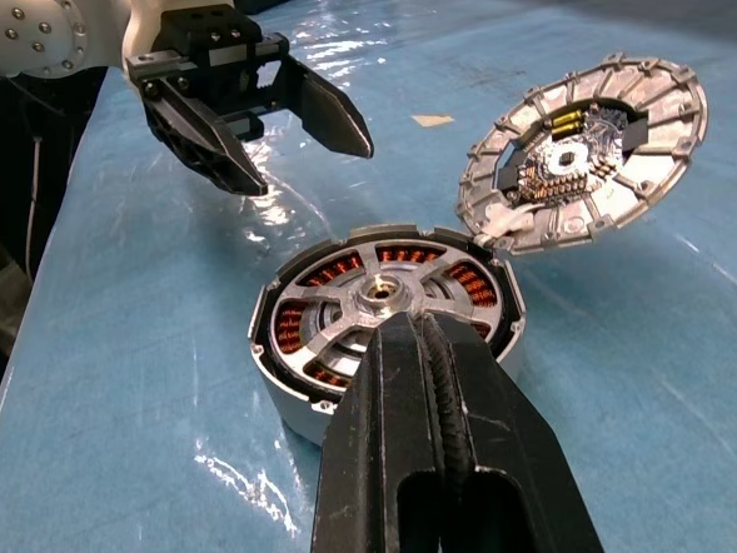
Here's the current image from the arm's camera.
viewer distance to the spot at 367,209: 28 cm
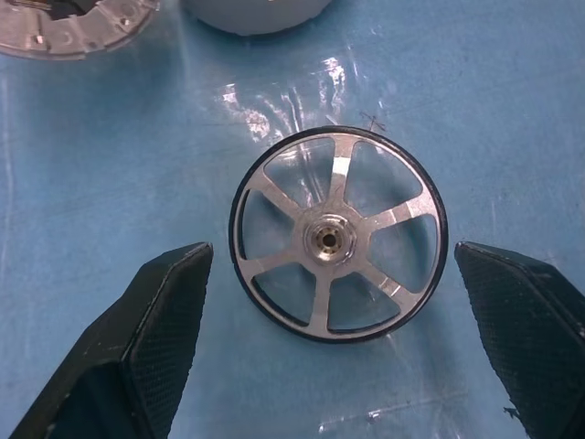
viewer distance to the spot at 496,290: 8 cm
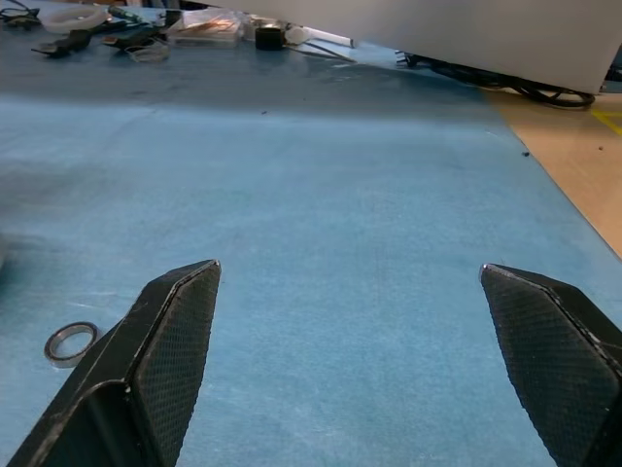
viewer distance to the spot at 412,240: 22 cm
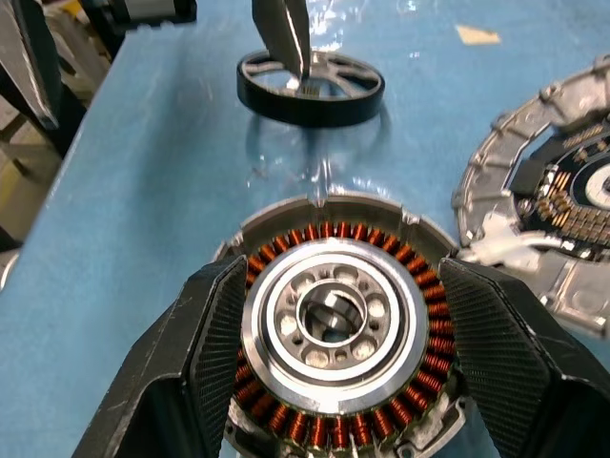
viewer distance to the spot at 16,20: 10 cm
